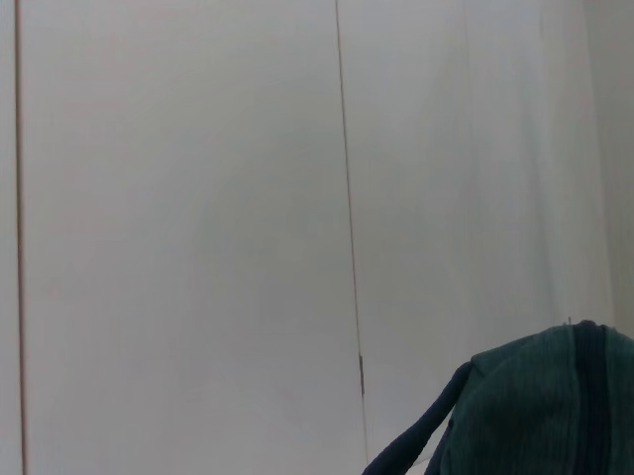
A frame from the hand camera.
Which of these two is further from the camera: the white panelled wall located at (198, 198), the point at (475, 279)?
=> point at (475, 279)
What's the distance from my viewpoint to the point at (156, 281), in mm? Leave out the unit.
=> 477
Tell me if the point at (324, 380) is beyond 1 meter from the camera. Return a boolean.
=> false
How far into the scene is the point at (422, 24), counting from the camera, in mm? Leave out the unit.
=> 861
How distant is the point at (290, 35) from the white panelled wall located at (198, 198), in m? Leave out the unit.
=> 0.227
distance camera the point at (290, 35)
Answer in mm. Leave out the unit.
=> 635
